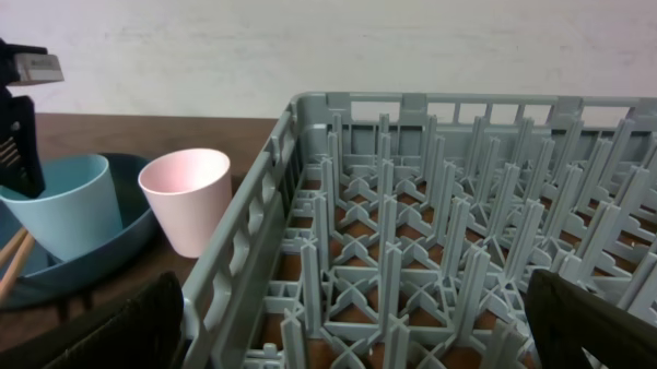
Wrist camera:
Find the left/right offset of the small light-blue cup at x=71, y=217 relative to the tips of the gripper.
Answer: It comes to 22.2 cm to the left.
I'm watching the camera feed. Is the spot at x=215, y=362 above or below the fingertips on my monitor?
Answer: The spot at x=215, y=362 appears below the fingertips in the 2D image.
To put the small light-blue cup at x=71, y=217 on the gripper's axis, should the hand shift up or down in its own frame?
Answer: Move down.
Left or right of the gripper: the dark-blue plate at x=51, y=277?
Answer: Confirmed: left.
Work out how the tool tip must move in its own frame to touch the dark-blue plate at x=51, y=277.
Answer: It's 22.1 cm to the left, 11.1 cm down and 13.2 cm forward.
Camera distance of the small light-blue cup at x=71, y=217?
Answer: About 28.2 cm from the camera.
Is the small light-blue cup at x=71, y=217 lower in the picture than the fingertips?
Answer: No.
